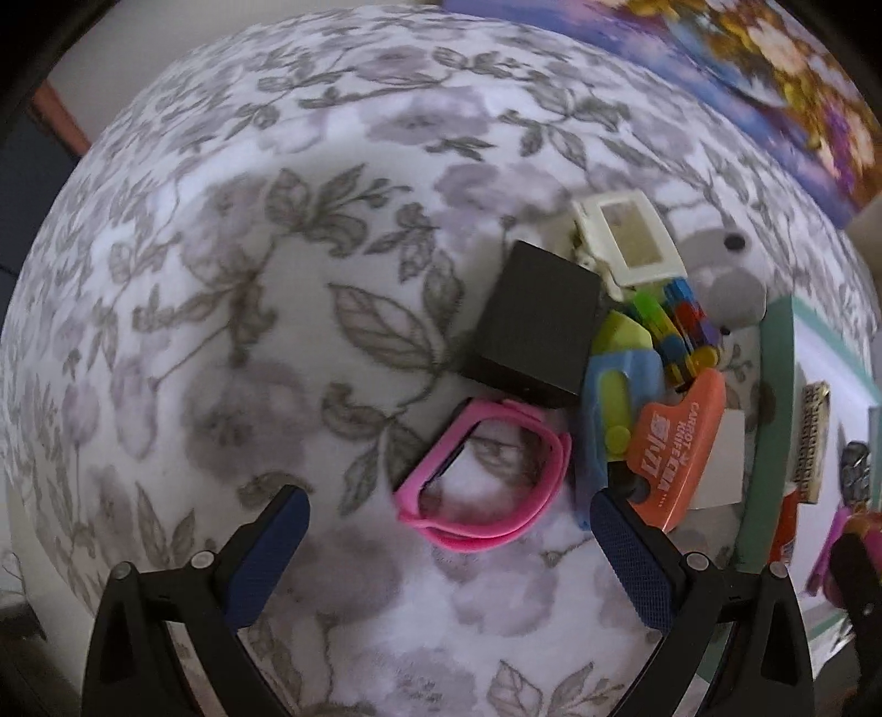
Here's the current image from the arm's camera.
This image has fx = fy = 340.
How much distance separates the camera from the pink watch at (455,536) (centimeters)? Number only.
11.4
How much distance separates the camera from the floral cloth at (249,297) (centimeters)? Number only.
13.5
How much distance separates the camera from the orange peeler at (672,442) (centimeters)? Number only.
9.4
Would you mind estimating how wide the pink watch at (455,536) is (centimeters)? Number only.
6.1
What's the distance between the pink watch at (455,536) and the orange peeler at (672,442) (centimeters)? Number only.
8.3
